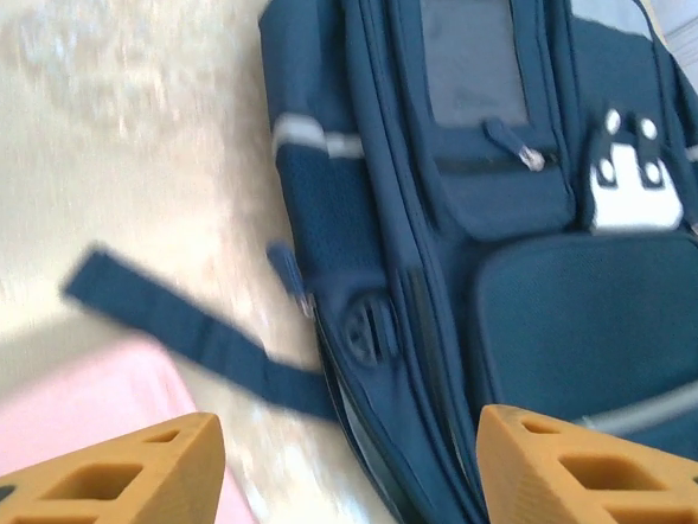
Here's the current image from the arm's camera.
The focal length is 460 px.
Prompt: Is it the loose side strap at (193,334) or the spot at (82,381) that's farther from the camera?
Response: The loose side strap at (193,334).

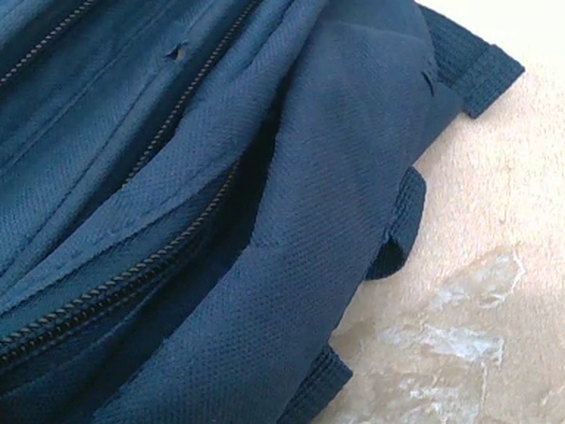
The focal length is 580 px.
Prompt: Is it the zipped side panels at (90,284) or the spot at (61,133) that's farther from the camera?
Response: The spot at (61,133).

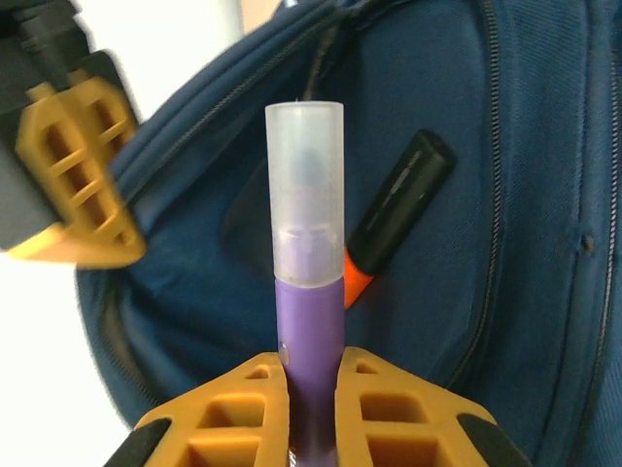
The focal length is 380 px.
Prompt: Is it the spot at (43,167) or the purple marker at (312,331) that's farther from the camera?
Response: The spot at (43,167).

